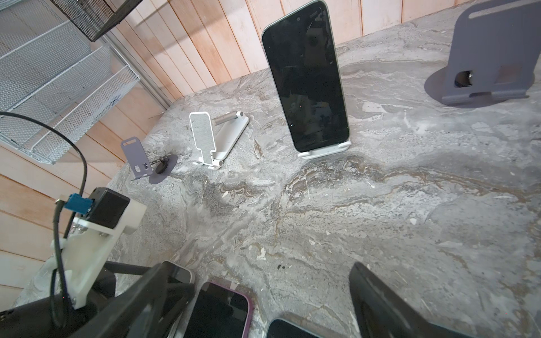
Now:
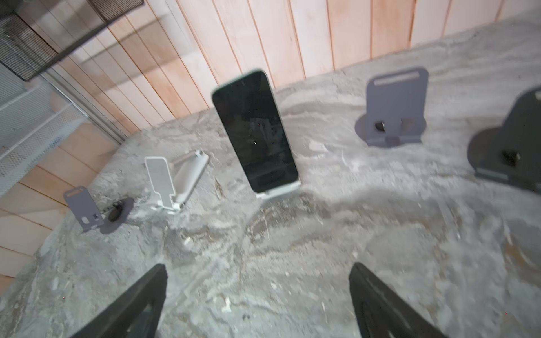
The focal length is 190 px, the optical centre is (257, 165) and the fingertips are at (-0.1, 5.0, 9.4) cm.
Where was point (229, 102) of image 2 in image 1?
[279, 44]
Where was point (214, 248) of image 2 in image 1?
[251, 202]
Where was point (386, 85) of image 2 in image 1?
[488, 17]
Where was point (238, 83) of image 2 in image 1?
[292, 18]
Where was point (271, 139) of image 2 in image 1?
[322, 93]
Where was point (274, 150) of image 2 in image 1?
[325, 106]
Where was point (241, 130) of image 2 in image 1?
[288, 82]
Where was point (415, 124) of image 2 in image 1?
[520, 74]
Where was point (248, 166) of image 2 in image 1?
[294, 123]
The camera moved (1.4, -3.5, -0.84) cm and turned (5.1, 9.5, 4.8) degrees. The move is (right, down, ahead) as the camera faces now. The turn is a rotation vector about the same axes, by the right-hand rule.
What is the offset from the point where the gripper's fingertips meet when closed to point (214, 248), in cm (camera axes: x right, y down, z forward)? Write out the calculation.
Match in image 1: (251, 202)
Lens distortion: small, but non-square pixels can throw off triangulation
Depth: about 27.5 cm
Right of the camera: about -6.3 cm
Down from the camera: about 11.3 cm
From the fingertips = (right, down, depth) - fingertips = (-6.3, 11.3, 27.5) - (-0.1, 5.0, 9.4) = (-6.2, 6.3, 18.1) cm
Between the fingers? no
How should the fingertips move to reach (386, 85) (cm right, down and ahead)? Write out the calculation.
Match in image 1: (488, 17)
Lens distortion: small, but non-square pixels can throw off triangulation
Depth: about 21.9 cm
Right of the camera: about 15.1 cm
Down from the camera: about -8.7 cm
From the fingertips = (right, down, depth) - fingertips = (15.1, -8.7, 21.9) - (-0.1, 5.0, 9.4) = (15.2, -13.7, 12.5) cm
Between the fingers? no
